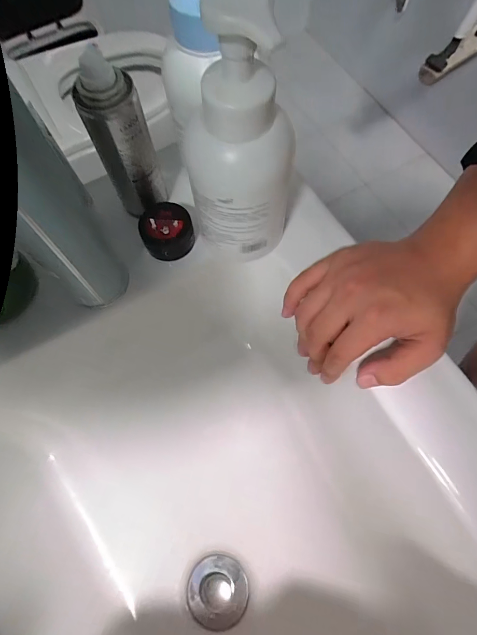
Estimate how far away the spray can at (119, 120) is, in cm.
29.5
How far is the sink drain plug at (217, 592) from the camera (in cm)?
37.4
